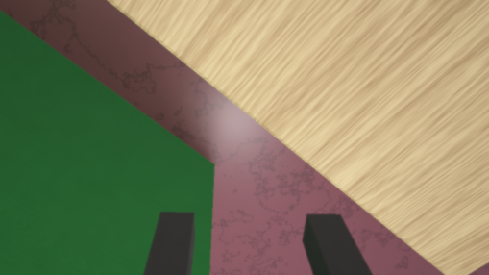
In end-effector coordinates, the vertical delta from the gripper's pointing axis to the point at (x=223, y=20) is 2 in up.
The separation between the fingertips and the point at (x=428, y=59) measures 6 in.
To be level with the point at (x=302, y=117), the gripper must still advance 4 in.
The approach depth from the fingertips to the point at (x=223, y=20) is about 4 in.
